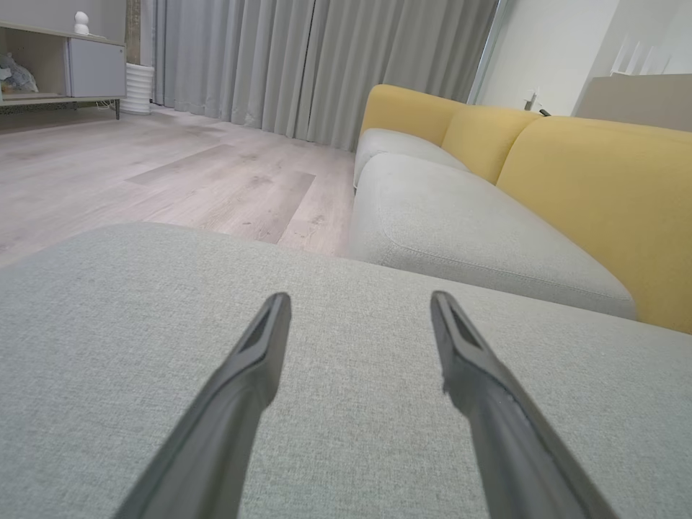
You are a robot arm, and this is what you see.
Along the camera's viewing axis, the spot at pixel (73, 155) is 1655 millimetres out.
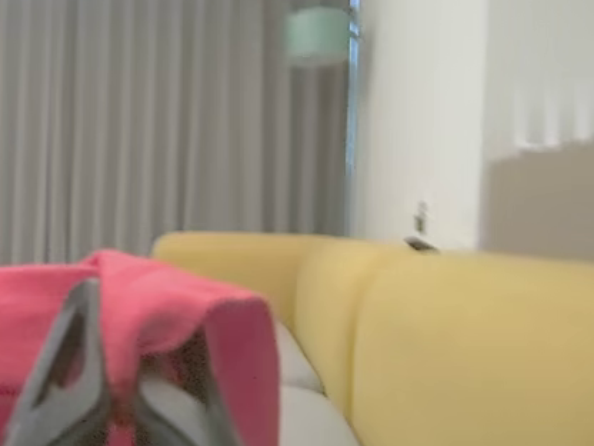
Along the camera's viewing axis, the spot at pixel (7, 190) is 3583 millimetres out.
